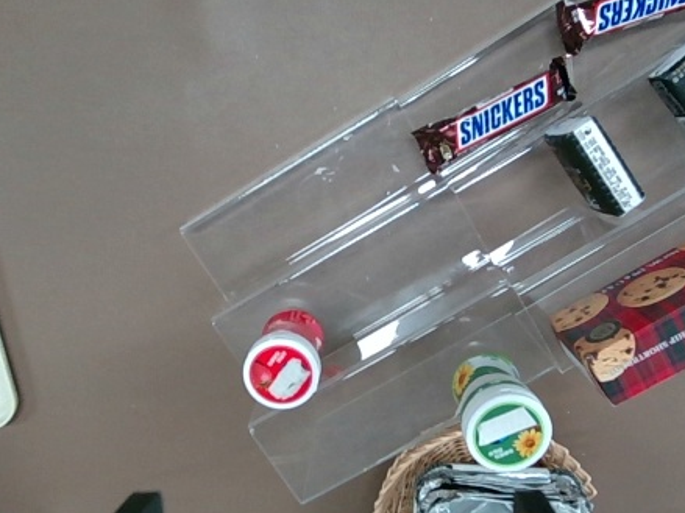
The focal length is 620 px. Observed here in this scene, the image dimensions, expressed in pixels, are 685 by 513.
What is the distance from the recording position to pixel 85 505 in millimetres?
643

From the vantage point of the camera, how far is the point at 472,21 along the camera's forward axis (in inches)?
20.87

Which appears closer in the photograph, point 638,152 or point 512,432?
point 512,432

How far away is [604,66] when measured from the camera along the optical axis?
1.726 feet

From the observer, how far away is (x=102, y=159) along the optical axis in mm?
565

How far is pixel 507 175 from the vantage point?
554 mm

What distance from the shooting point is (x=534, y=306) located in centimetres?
54.1

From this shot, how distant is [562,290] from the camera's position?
0.555 meters

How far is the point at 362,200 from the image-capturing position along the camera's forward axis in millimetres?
559

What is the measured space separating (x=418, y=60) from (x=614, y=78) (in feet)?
0.551

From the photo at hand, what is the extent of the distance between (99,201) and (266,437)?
10.15 inches

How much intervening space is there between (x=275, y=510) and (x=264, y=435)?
165 millimetres

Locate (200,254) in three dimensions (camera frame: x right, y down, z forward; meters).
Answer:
(-0.129, -0.001, 0.575)

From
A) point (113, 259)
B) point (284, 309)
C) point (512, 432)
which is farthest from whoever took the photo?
point (113, 259)

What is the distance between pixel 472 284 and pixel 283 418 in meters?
0.206

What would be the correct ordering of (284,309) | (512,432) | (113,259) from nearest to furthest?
(512,432), (284,309), (113,259)

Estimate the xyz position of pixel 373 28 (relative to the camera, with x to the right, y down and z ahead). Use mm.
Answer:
(27, -193, 536)

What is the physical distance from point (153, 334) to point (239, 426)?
0.122 meters

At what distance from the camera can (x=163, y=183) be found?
566 mm

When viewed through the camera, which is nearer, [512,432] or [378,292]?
[512,432]

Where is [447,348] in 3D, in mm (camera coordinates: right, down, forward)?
(82, 72, 480)

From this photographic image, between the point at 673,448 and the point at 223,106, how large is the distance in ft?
1.768
